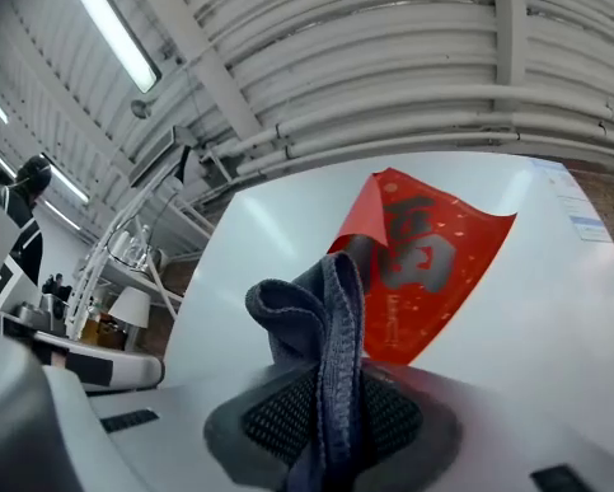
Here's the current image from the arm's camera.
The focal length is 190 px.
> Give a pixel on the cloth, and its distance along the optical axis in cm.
(328, 342), 9.0 centimetres
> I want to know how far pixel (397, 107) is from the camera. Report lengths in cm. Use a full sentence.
Pixel (397, 107) is at a depth of 92.4 centimetres.
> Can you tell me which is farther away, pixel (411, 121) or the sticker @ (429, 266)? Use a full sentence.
Of pixel (411, 121) and the sticker @ (429, 266), the more remote from the camera is pixel (411, 121).
